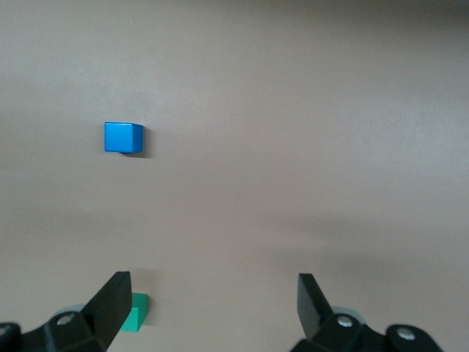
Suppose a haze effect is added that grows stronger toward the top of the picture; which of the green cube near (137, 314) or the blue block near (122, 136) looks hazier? the blue block
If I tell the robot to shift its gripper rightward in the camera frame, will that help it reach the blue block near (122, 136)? no
